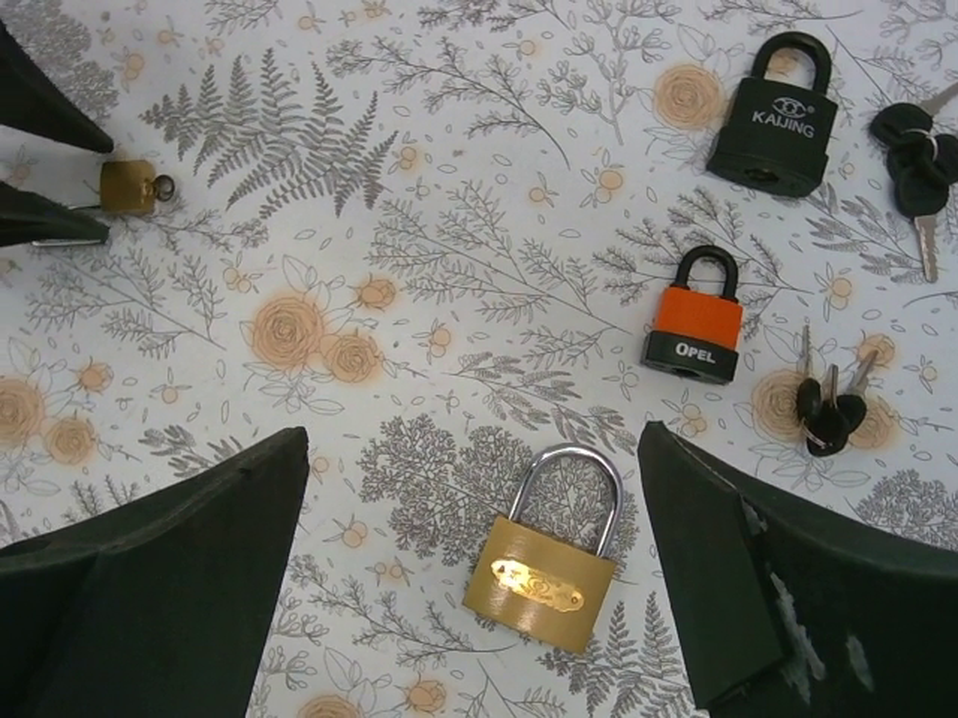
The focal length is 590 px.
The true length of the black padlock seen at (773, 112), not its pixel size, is 9 centimetres.
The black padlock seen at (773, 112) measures 5 centimetres across.
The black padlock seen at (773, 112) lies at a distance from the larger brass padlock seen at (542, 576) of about 27 centimetres.
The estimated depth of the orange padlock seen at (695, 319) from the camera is 30 centimetres.
